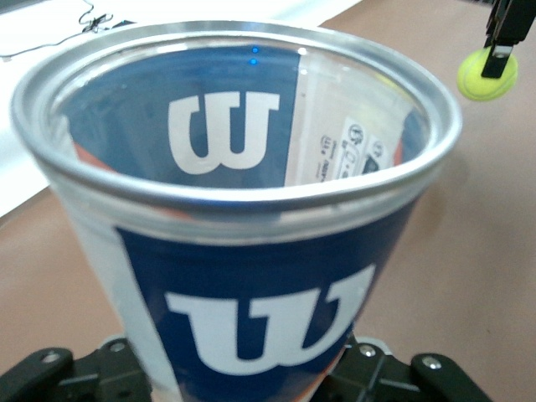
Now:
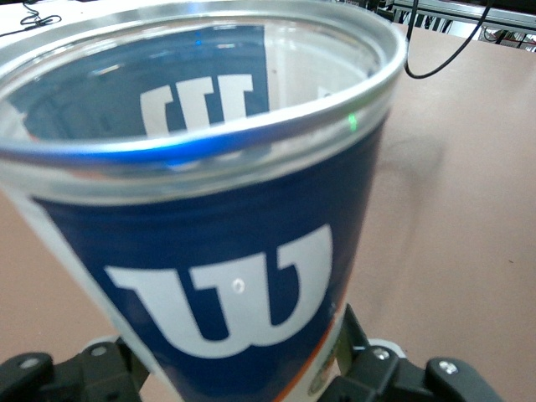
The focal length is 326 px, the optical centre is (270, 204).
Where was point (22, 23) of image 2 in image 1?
[80, 22]
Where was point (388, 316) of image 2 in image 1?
hidden
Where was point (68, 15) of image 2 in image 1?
[119, 9]
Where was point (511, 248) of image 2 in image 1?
[491, 314]
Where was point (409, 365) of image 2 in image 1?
on the gripper
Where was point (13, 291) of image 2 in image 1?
[84, 322]
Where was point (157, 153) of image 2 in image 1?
moved
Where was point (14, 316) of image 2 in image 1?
[86, 343]
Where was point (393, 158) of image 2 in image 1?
hidden
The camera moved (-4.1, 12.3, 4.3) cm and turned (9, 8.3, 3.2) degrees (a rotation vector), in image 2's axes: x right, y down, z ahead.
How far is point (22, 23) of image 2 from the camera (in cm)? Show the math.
Match in image 1: (80, 22)
Lens distortion: small
Without the rotation = (80, 22) rotated by (-9, -8.3, -3.2) degrees = (19, 82)
Disparity in y = 82 - 23 = 59 px
Pixels from centre = 82 - 204 = -122 px
Depth = (focal length × move down - pixels from centre × move ahead) / disparity = (326 × 12.3 - (-122) × 4.3) / 59 = (4009.8 - (-524.6)) / 59 = 4534.4 / 59 = 76.9 cm
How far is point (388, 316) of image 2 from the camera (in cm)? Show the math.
Match in image 1: hidden, so can't triangulate
Depth ≈ 25.8 cm
